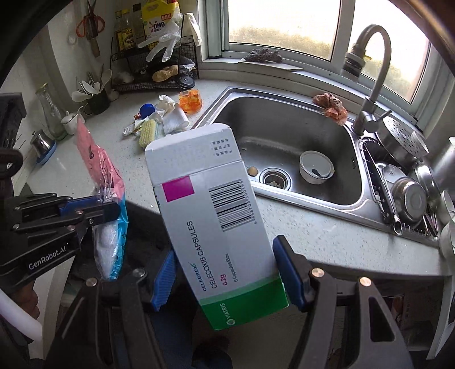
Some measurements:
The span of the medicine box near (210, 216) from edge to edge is 5.1 cm.
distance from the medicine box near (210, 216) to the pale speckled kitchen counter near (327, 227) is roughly 23.6 cm
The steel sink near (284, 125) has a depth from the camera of 53.7 cm.
